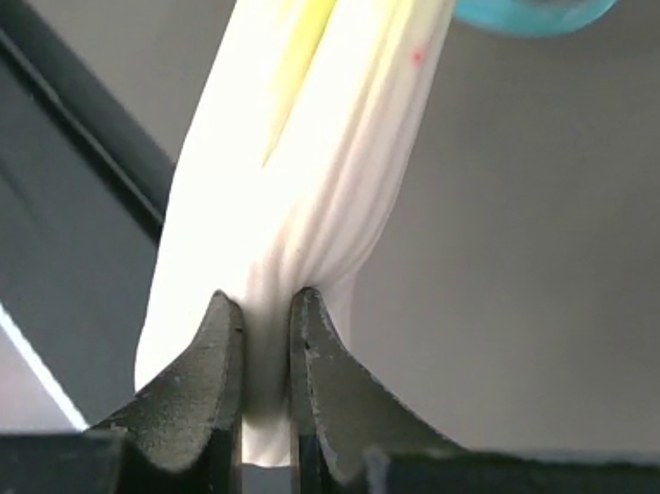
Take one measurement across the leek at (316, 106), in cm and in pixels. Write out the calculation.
Physical span ≈ 4.6 cm
Edges: (210, 72), (413, 137)
Apparent span = √((413 - 210)² + (137 - 72)²) = 213 px
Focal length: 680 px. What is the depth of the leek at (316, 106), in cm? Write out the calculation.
Distance from the camera = focal length × physical span / apparent span = 680 × 4.6 / 213 = 14.7 cm
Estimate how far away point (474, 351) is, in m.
0.280
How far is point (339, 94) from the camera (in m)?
0.133
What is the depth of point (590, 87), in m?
0.247
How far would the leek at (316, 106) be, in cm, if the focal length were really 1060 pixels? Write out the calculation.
Distance from the camera = focal length × physical span / apparent span = 1060 × 4.6 / 213 = 22.9 cm
